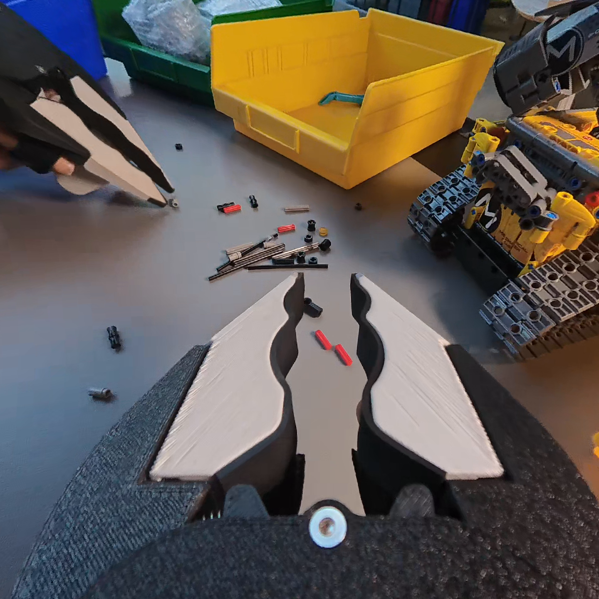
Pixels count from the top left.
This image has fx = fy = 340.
Q1. Distance between the green bin near (157, 58) and the yellow bin near (343, 92) please
Give it in cm.
A1. 26.4 cm

Q2. Distance between the blue bin near (58, 11) and point (129, 323) please
Give it in cm.
A2. 43.5 cm

Q3. Distance between point (452, 321) and point (211, 266) please
Give it in cm.
A3. 19.1 cm

Q4. Distance between the small black connector near (313, 307) and point (582, 179) please
Give it in cm.
A4. 17.3 cm

Q5. Distance between point (500, 254) and point (539, 115) please
Give it in cm.
A5. 9.1 cm

Q6. So how far away from us is the green bin near (157, 58) in this picture? Give it in cm.
A6. 46.6 cm

